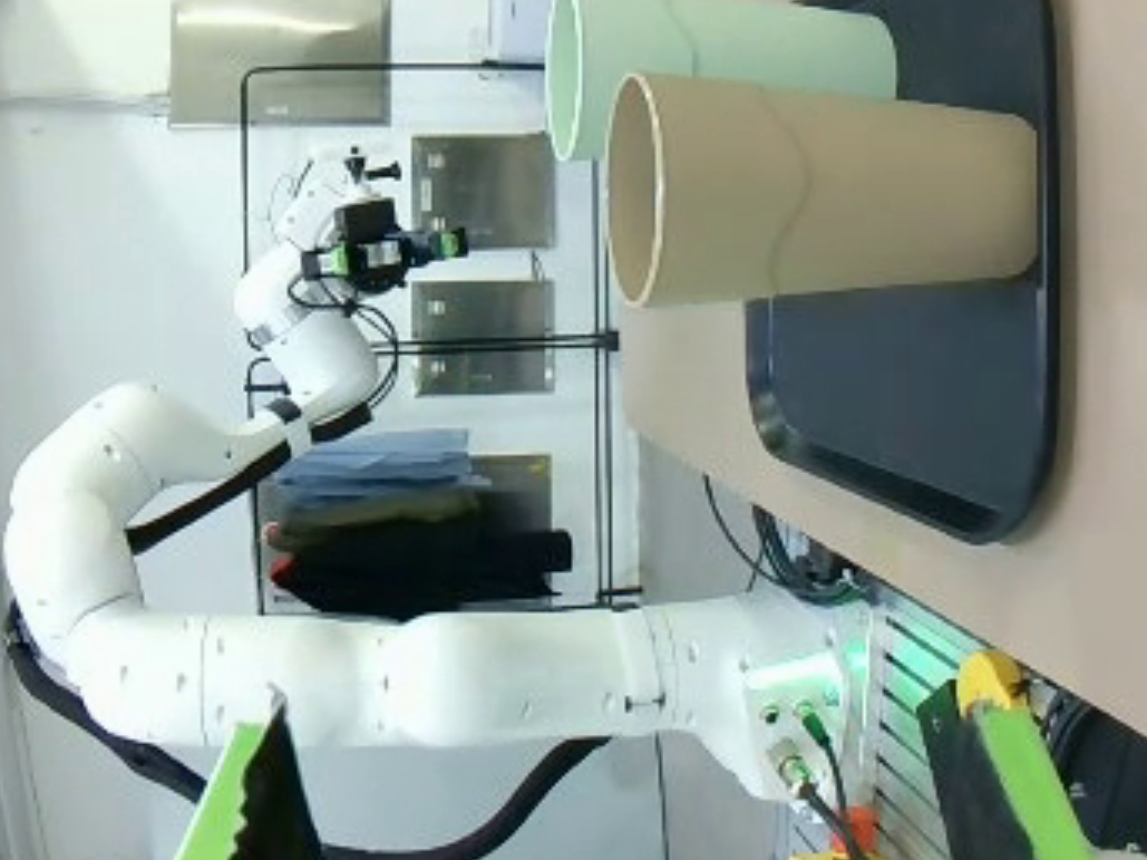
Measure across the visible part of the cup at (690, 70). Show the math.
Physical size ≈ 17.2 cm
Opposite edges: (546, 70), (897, 70)
Apparent size = 897 - 546 = 351 px
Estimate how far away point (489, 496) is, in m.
4.49
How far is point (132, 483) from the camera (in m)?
1.03
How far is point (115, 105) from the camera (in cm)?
429.9
